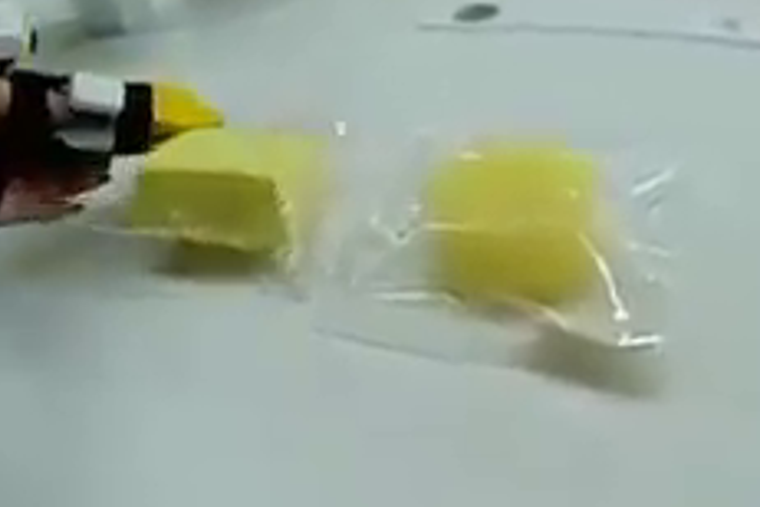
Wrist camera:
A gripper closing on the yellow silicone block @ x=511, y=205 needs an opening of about 70mm.
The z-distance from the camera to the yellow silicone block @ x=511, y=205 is 285mm.
